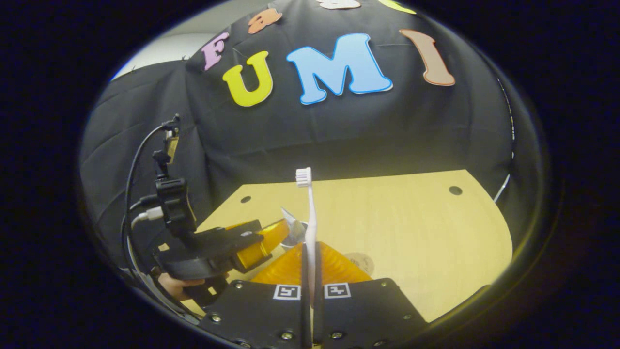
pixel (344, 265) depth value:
10 centimetres
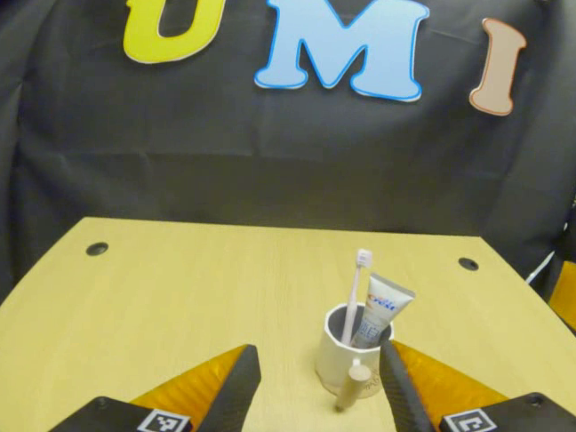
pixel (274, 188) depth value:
71 centimetres
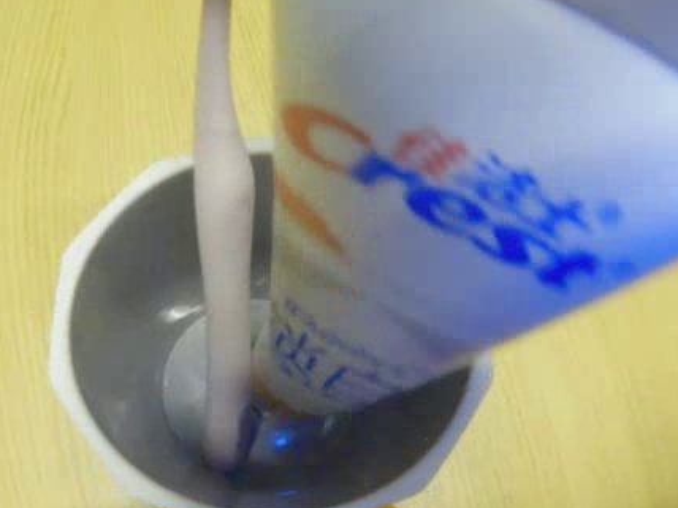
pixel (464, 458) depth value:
19 centimetres
